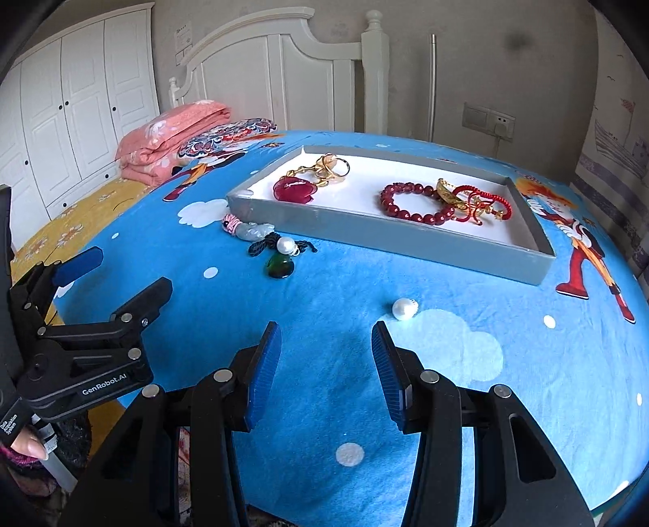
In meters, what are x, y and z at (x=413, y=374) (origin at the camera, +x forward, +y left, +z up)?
(0.079, -0.030, -0.037)

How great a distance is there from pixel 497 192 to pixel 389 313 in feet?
0.797

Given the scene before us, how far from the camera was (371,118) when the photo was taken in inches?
28.58

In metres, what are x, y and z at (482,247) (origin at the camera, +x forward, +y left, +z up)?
(0.153, -0.111, 0.015)

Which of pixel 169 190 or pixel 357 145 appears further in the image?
pixel 357 145

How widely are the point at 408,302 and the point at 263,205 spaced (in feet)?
0.455

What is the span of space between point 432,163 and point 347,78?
0.666 metres

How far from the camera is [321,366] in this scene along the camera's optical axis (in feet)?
0.413

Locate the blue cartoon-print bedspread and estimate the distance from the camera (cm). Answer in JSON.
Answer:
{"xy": [460, 453], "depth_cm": 4.3}

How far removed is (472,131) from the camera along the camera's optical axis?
610 mm

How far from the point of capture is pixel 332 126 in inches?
33.16

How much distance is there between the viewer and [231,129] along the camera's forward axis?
2.379 ft

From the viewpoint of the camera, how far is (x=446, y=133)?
667 mm

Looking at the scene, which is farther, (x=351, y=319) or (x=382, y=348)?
(x=351, y=319)

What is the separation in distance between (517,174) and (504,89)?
417mm

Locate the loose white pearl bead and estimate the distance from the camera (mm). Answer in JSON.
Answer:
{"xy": [402, 309], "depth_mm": 140}

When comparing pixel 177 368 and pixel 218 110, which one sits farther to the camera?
pixel 218 110

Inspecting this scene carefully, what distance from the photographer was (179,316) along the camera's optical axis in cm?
15.3

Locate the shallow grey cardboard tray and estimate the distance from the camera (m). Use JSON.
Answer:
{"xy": [406, 239], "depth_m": 0.175}

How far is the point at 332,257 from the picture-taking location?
19.0cm
